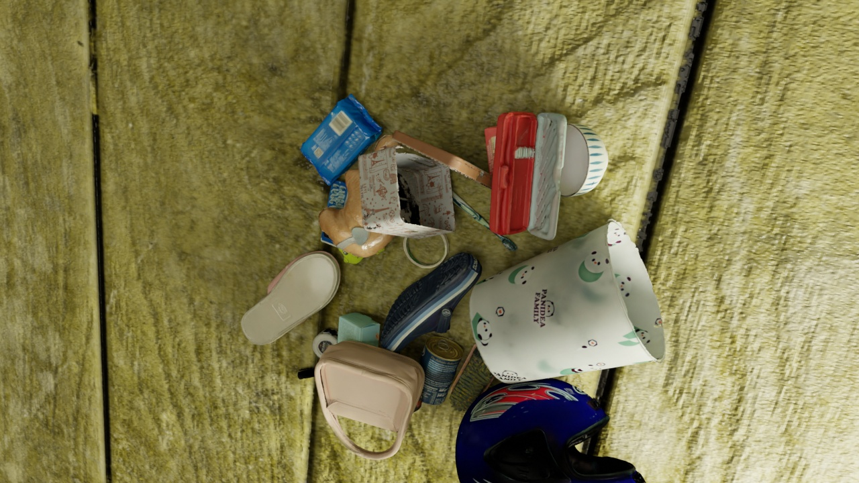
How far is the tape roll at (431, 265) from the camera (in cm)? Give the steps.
Edge pixels: (403, 251), (449, 251)
Real size parallel to the image plane ≈ 8.5 cm
Size in pixels = 449 − 403 = 46 px
Focal length ≈ 620 px
Distance = focal length × real size / size in pixels = 620 × 8.5 / 46 = 114.6 cm
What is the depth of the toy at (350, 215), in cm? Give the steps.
Edge pixels: (397, 143), (333, 242)
Real size parallel to the image plane ≈ 21.6 cm
Size in pixels = √((397 − 333)² + (242 − 143)²) = 118 px
Distance = focal length × real size / size in pixels = 620 × 21.6 / 118 = 113.5 cm
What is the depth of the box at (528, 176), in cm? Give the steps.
Edge pixels: (530, 112), (519, 232)
Real size parallel to the image plane ≈ 19.3 cm
Size in pixels = √((530 − 519)² + (232 − 112)²) = 121 px
Distance = focal length × real size / size in pixels = 620 × 19.3 / 121 = 98.9 cm
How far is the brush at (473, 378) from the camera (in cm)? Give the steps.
Edge pixels: (483, 361), (454, 408)
Real size parallel to the image plane ≈ 10.6 cm
Size in pixels = √((483 − 454)² + (408 − 361)²) = 55 px
Distance = focal length × real size / size in pixels = 620 × 10.6 / 55 = 119.5 cm
